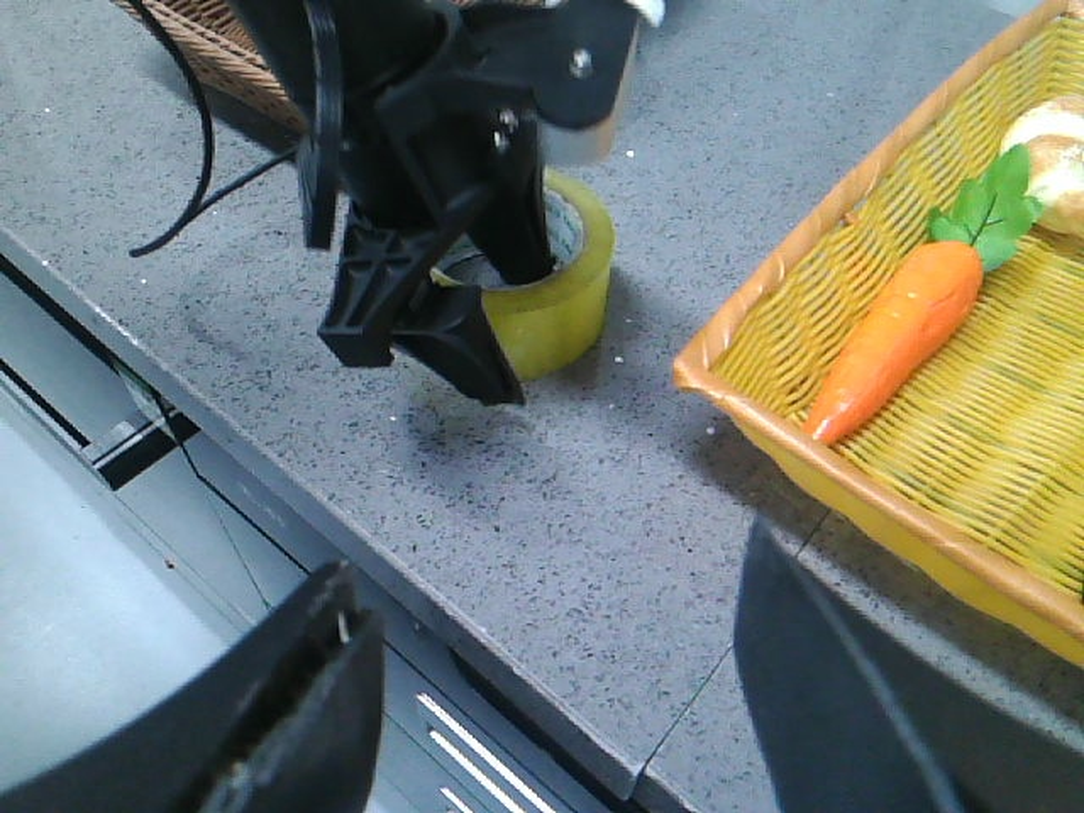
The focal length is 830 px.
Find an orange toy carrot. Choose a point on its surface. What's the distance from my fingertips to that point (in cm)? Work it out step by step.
Where the fingertips would meet: pixel (558, 615), depth ≈ 11.7 cm
Orange toy carrot: pixel (932, 295), depth ≈ 38.4 cm
Ahead = object depth − fingertip depth = 38.4 − 11.7 = 26.7 cm
Right of the fingertips ≈ 17.8 cm
Down from the fingertips ≈ -7.4 cm
Distance = √(ahead² + right² + down²) = √(26.7² + 17.8² + (-7.4)²) = 32.9 cm
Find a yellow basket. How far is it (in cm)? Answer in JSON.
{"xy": [961, 478], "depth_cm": 36.3}
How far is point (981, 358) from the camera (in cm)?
40.6
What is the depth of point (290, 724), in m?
0.08
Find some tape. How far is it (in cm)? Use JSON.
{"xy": [547, 320], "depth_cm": 37.3}
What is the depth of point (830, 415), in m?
0.36
